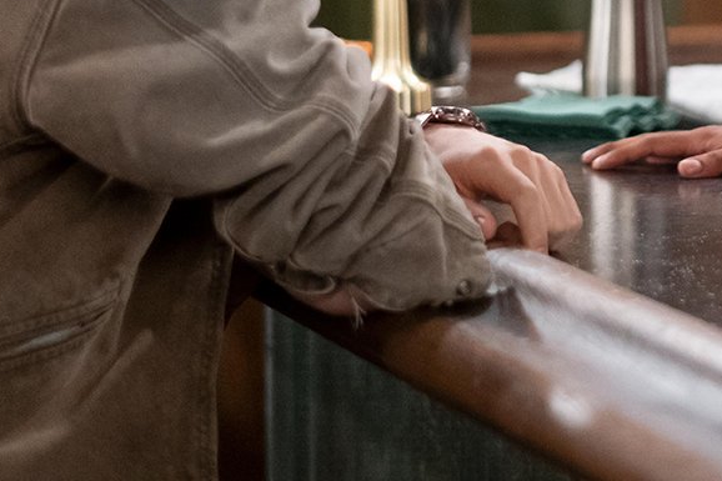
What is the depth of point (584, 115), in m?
5.091
